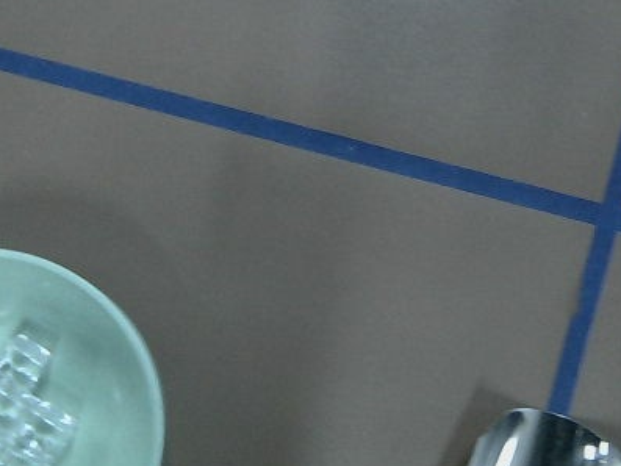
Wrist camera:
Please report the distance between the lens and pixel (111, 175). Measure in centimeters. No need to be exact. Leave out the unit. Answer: 33
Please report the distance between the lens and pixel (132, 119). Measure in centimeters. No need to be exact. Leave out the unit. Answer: 33
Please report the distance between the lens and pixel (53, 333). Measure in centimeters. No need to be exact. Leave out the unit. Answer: 32
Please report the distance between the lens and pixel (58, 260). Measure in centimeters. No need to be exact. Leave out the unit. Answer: 33
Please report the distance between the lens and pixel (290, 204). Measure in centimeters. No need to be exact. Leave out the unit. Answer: 32
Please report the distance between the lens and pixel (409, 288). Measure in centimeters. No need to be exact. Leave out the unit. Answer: 32
